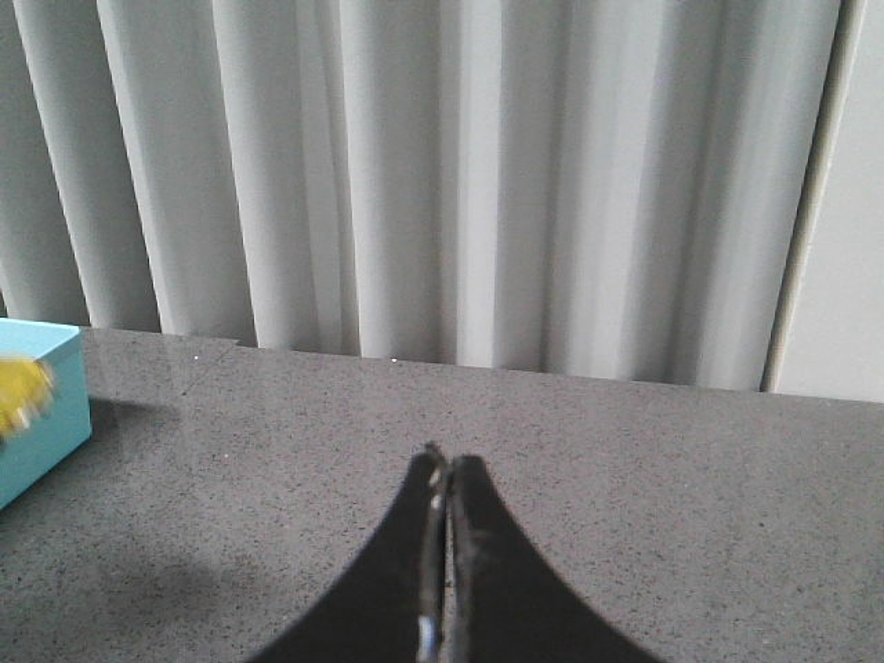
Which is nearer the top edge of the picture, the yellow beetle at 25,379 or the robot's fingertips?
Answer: the yellow beetle at 25,379
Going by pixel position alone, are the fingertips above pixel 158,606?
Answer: yes
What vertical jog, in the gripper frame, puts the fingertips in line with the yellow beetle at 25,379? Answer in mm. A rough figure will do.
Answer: down 78
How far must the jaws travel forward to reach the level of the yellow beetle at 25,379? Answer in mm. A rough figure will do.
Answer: 214
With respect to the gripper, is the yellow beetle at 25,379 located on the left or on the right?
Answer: left
